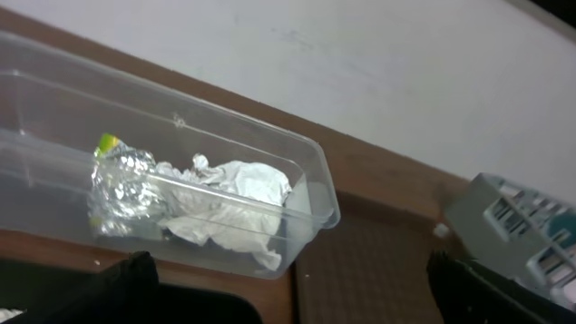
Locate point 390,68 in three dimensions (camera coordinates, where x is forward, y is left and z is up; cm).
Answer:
(58.9, -20.6, 18.8)

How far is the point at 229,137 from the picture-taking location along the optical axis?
32.4 centimetres

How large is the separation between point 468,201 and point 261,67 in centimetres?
44.8

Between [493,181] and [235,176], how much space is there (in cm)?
46.2

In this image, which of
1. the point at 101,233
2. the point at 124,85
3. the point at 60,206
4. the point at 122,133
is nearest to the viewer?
the point at 60,206

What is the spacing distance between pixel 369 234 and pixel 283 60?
360 mm

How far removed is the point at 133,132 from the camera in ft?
1.03

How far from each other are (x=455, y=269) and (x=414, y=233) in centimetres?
40.5

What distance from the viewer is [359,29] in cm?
54.6

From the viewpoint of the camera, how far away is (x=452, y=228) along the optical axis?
515 millimetres

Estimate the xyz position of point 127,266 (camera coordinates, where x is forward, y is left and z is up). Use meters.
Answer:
(0.081, 0.044, -0.029)

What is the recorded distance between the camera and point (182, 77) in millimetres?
557

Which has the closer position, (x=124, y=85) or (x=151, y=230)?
(x=151, y=230)

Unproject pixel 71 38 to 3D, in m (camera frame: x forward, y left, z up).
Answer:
(0.503, 0.371, 0.211)

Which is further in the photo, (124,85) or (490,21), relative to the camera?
(490,21)

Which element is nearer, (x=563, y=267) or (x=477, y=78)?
(x=563, y=267)

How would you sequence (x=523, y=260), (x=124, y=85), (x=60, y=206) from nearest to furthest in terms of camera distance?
(x=60, y=206) < (x=124, y=85) < (x=523, y=260)

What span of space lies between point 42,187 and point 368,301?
305 mm

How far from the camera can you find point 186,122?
31.2 cm

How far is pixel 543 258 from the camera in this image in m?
0.38

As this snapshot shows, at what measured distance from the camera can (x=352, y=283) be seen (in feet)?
1.05

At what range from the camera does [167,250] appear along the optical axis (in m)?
0.25

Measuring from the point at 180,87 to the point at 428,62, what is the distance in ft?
1.58
